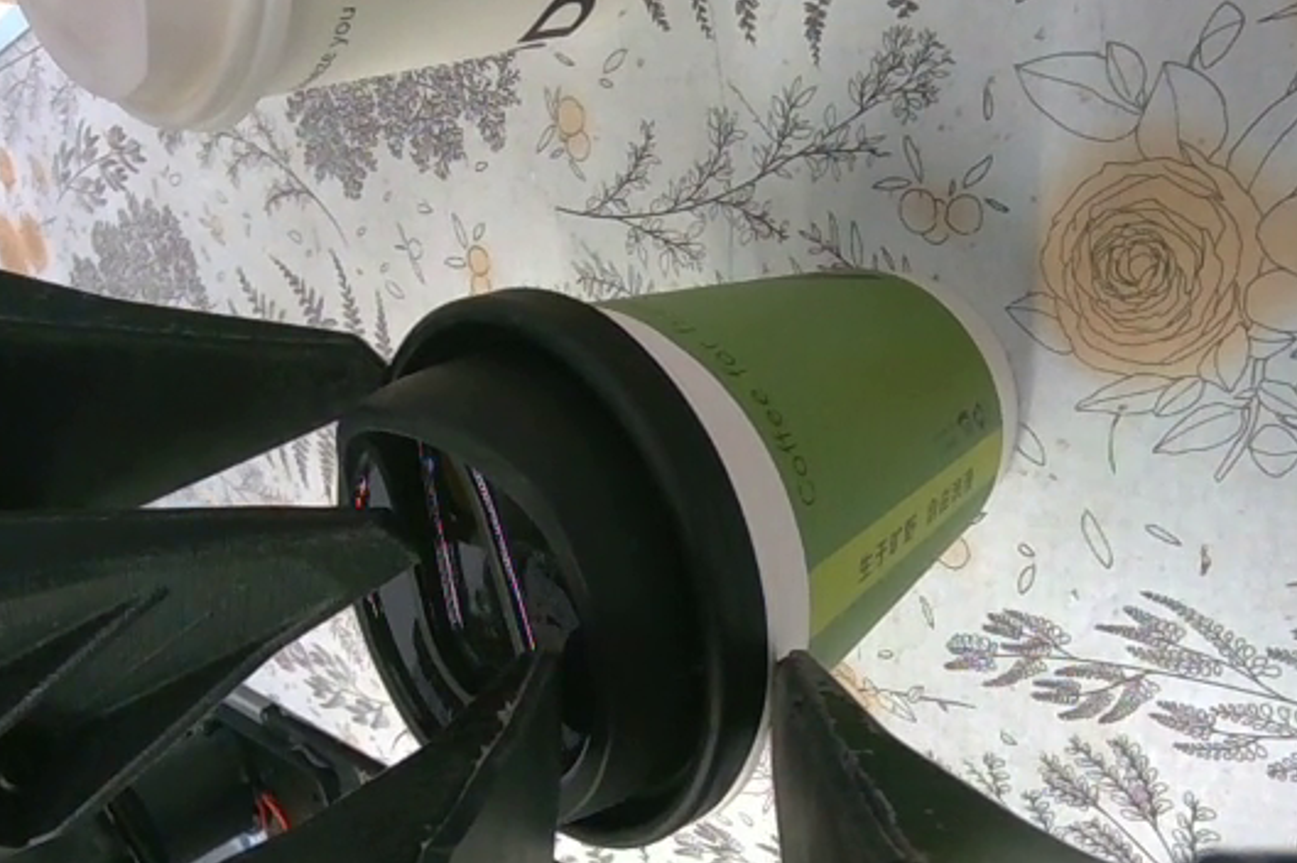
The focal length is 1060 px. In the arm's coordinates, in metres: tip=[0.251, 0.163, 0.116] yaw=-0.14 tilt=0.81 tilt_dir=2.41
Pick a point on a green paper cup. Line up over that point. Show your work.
Green paper cup: at (682, 471)
Spot straight below the gripper: (943, 484)
Offset right in the image ≈ 0.002 m
Offset up in the image ≈ 0.029 m
Image right, in the arm's axes = (cos(yaw), sin(yaw)) = (cos(-0.14), sin(-0.14)) = (0.990, -0.140)
Image up, in the arm's axes = (-sin(yaw), cos(yaw)) = (0.140, 0.990)
Move = offset right × image right + offset up × image up = 0.002 × (0.990, -0.140) + 0.029 × (0.140, 0.990) = (0.006, 0.028) m
Target = tip + move = (0.251, 0.163) + (0.006, 0.028) = (0.257, 0.191) m
Length of the move = √(0.006² + 0.028²) = 0.029 m
Already lined up (within 0.02 m)? 0.029 ≥ 0.02, so no
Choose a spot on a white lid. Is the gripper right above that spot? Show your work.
White lid: at (155, 1)
Spot straight below the gripper: (943, 484)
Offset right in the image ≈ -0.099 m
Offset up in the image ≈ 0.085 m
Image right, in the arm's axes = (cos(yaw), sin(yaw)) = (cos(-0.14), sin(-0.14)) = (0.990, -0.140)
Image up, in the arm's axes = (-sin(yaw), cos(yaw)) = (0.140, 0.990)
Move = offset right × image right + offset up × image up = -0.099 × (0.990, -0.140) + 0.085 × (0.140, 0.990) = (-0.086, 0.098) m
Target = tip + move = (0.251, 0.163) + (-0.086, 0.098) = (0.165, 0.261) m
Length of the move = √((-0.086)² + 0.098²) = 0.130 m
Lined up (within 0.02 m)? 0.130 ≥ 0.02, so no
